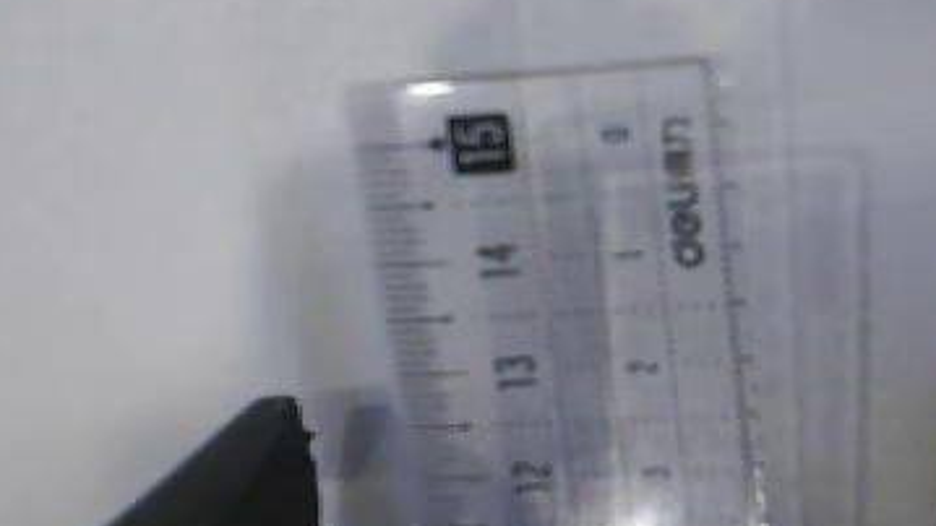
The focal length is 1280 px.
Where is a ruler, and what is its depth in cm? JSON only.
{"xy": [551, 209], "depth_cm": 10.0}
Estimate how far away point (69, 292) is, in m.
0.127
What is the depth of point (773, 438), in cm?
12.3
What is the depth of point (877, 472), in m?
0.122
